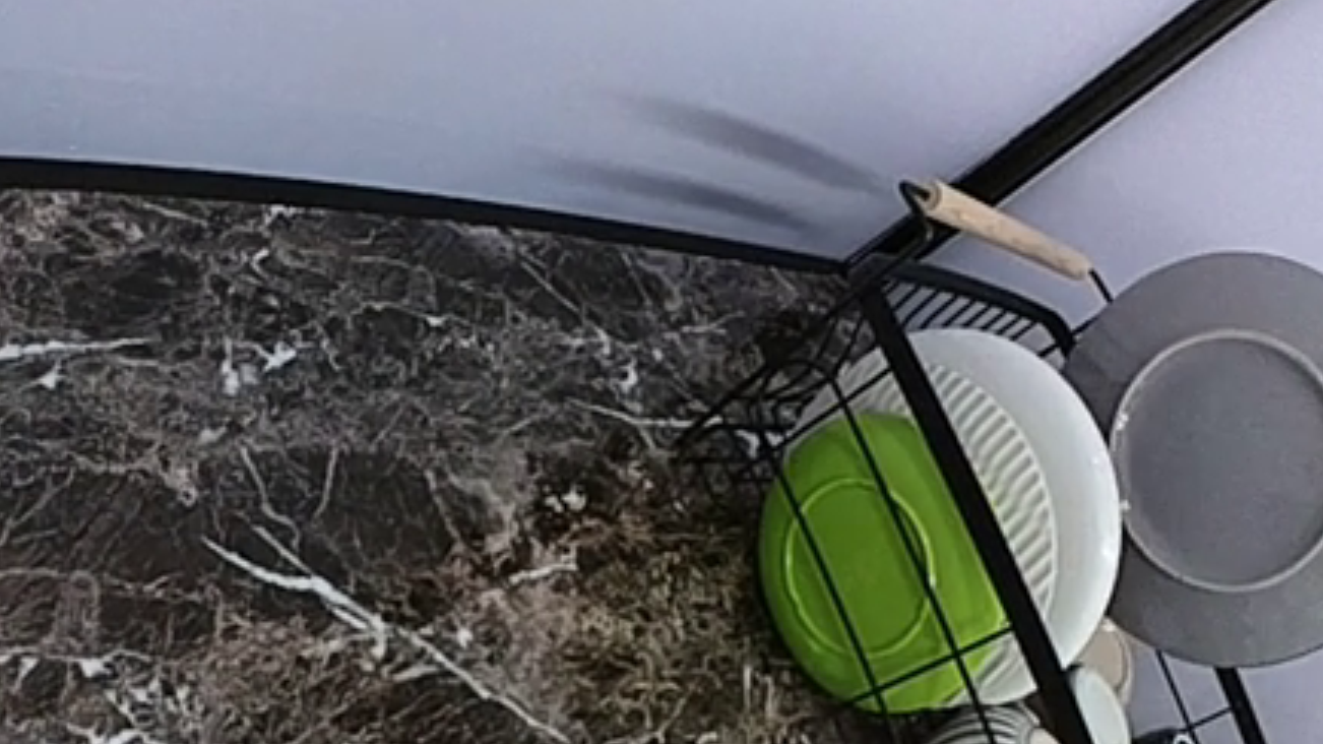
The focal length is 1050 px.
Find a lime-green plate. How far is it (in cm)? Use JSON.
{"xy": [882, 553], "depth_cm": 48.5}
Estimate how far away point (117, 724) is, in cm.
31.4
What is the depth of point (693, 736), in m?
0.48
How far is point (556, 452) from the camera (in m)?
0.52
